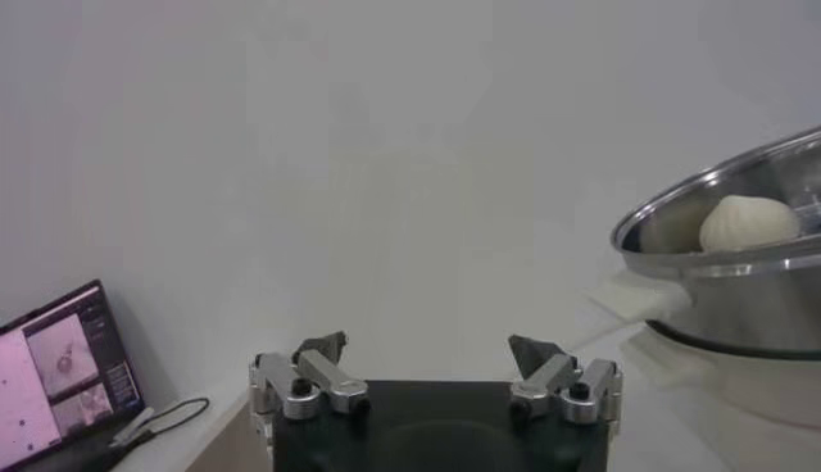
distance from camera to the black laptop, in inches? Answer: Somewhere near 29.3 in.
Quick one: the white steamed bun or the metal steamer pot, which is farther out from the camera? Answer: I'd go with the white steamed bun.
